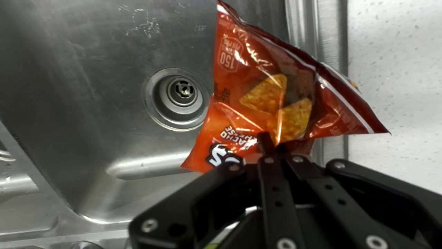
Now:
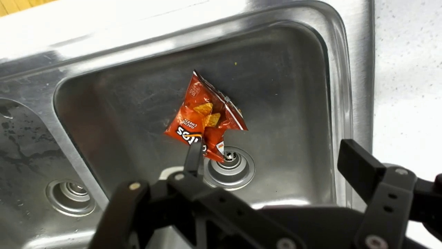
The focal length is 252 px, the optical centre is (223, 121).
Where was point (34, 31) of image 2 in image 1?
out of view
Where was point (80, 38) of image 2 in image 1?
out of view
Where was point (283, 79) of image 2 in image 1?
out of view
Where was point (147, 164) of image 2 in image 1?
[74, 89]
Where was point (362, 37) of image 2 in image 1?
out of view
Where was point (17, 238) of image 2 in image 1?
out of view
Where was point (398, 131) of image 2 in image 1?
out of view
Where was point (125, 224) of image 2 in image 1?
on the gripper
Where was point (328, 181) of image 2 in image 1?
hidden
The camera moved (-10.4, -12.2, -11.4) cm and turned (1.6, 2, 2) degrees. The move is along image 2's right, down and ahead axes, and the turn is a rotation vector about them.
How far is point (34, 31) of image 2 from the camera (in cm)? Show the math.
Match in image 1: out of view, so can't triangulate
Depth ≈ 28.6 cm
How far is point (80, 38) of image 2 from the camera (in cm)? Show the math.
Match in image 1: out of view, so can't triangulate
Depth ≈ 28.7 cm
